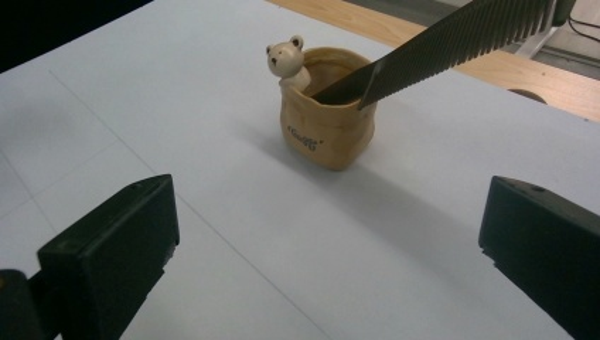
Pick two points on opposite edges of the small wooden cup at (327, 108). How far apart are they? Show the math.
Physical size ≈ 9.8 cm
Edges: (324, 166), (332, 48)
Size in pixels = √((332 − 324)² + (166 − 48)²) = 118 px
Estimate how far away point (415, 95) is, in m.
0.323
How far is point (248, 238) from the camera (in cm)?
24.4
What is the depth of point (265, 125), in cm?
31.7
